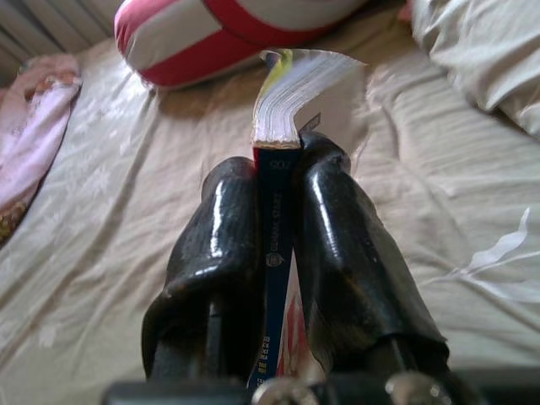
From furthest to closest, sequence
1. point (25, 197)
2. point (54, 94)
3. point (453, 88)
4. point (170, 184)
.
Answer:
point (54, 94)
point (25, 197)
point (170, 184)
point (453, 88)

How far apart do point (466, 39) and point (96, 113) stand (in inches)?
32.63

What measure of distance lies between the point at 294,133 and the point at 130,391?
0.059 m

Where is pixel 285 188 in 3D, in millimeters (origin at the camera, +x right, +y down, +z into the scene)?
(5, -2, 79)

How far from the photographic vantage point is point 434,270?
11.20 inches

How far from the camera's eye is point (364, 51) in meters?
0.551

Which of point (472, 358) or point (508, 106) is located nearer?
point (472, 358)

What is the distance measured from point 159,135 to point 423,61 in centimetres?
47.9

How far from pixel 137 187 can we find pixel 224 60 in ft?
0.953

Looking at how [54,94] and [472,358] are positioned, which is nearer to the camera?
[472,358]

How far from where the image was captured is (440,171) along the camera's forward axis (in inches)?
13.72

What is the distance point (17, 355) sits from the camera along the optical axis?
0.430 meters

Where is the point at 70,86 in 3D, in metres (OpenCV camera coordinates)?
(-0.581, -0.334, 1.002)

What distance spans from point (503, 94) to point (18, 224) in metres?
0.805

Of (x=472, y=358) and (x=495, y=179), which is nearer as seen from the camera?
(x=472, y=358)

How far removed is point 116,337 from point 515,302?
1.281ft

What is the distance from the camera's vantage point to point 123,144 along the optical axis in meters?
0.700

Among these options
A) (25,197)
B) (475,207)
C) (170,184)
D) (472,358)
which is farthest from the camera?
(25,197)

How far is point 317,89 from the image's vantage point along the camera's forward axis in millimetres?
91

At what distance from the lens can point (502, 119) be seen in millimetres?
354

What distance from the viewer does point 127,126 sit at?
0.746m

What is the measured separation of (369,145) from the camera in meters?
0.419

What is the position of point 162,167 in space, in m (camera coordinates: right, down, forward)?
(-0.178, -0.053, 0.583)
